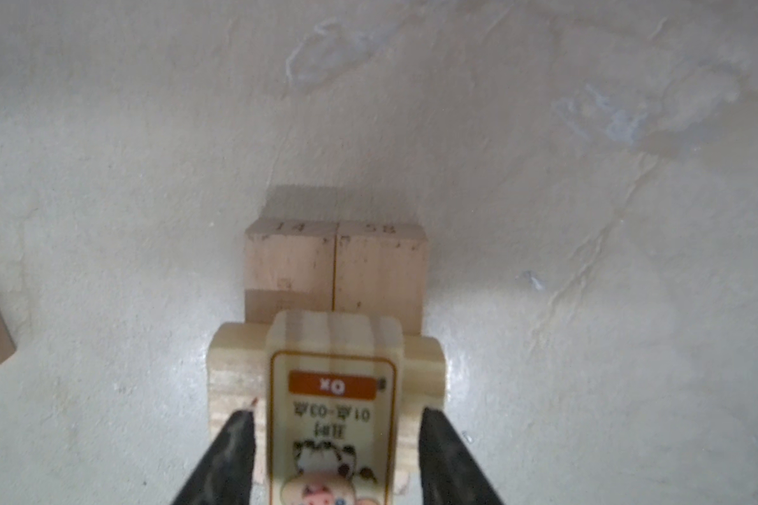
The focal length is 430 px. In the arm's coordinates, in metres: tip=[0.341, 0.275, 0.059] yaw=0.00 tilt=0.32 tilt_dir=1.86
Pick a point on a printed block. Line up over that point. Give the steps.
Printed block: at (330, 481)
Spot straight below the gripper: (333, 442)
Offset right in the image ≈ -0.001 m
Offset up in the image ≈ -0.009 m
Image right, in the arm's axes = (cos(yaw), sin(yaw)) = (cos(0.00), sin(0.00)) = (1.000, 0.000)
Image up, in the arm's axes = (-sin(yaw), cos(yaw)) = (0.000, 1.000)
Move = offset right × image right + offset up × image up = -0.001 × (1.000, 0.000) + (-0.009) × (0.000, 1.000) = (-0.001, -0.009) m
Target = tip + move = (0.341, 0.275) + (-0.001, -0.009) = (0.340, 0.266) m
Length of the move = √((-0.001)² + (-0.009)²) = 0.009 m
Already lined up (within 0.02 m)? 0.009 < 0.02, so yes
